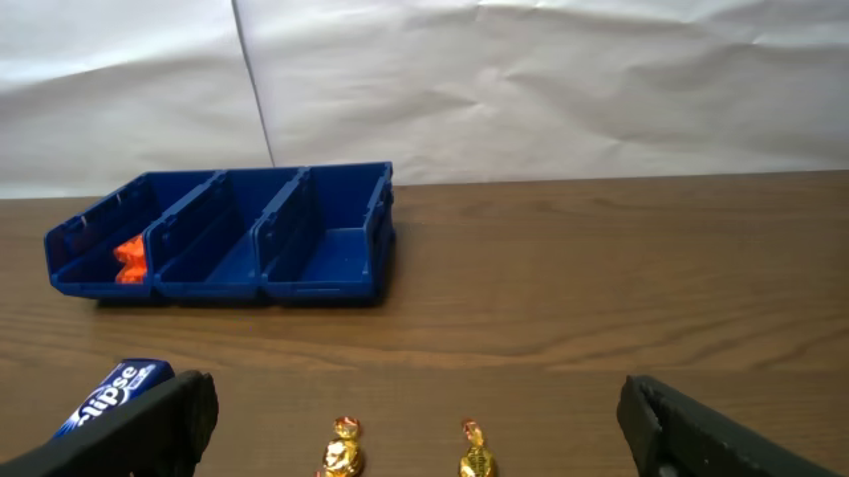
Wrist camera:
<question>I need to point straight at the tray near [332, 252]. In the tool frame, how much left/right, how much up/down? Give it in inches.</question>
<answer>4.0 left, 6.0 down</answer>
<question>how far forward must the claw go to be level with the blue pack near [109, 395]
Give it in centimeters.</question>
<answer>12.5</answer>
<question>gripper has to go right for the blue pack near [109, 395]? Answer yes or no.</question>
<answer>No</answer>
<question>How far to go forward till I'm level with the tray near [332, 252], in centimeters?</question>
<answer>32.2</answer>
